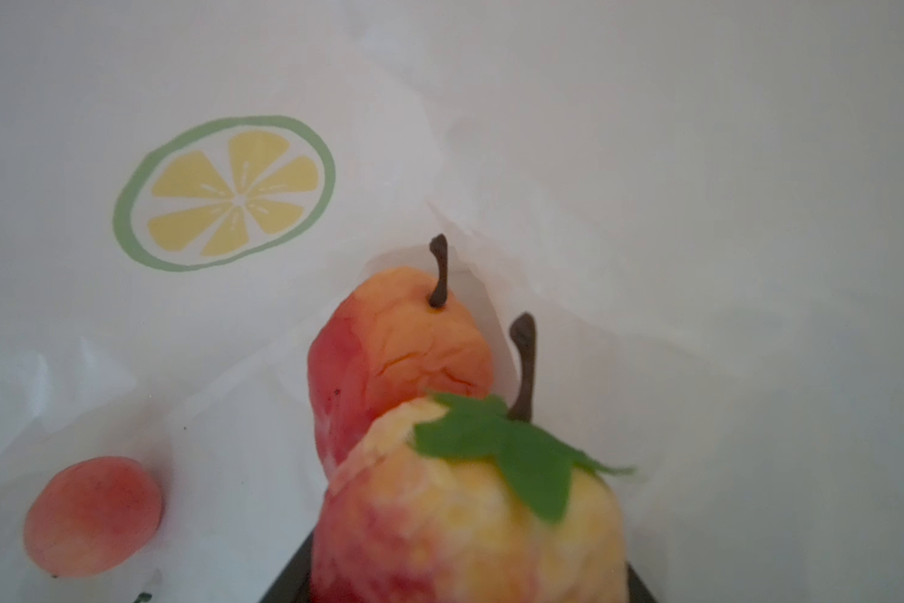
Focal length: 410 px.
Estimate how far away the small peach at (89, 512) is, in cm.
13.9
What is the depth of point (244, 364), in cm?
17.3
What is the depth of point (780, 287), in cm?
12.4
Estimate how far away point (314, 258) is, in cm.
17.7
